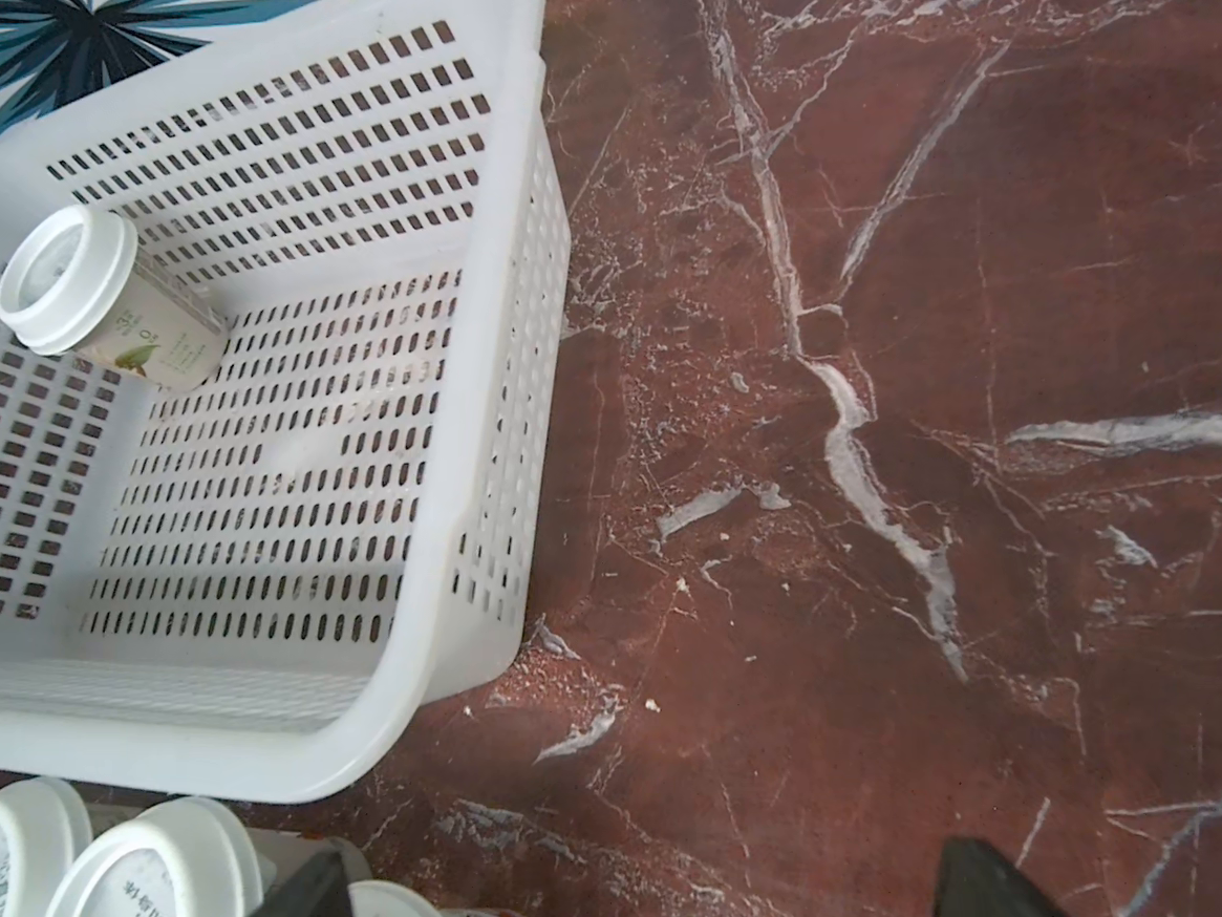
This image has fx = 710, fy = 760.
How wide is the yogurt cup near (86, 301), so I know how far to open the claw? Use inches.
Roughly 2.6 inches

At what distance from the camera does the pale perforated plastic basket near (80, 576) appear? Use inches.
Roughly 14.7 inches

